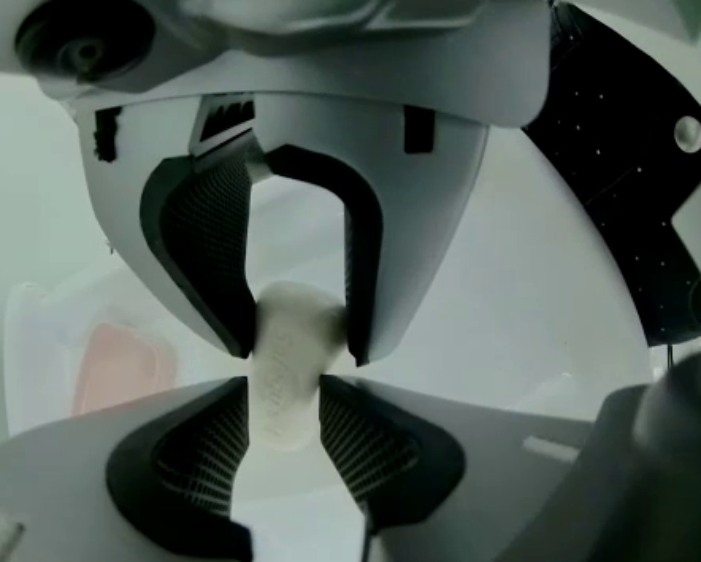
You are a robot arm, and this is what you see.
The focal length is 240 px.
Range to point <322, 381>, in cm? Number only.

9.0

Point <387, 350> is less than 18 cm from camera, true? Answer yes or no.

yes

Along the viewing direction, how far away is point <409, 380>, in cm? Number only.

12.5

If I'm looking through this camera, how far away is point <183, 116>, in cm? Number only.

4.6

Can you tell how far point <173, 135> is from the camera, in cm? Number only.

4.8

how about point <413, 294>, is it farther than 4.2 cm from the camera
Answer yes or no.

yes

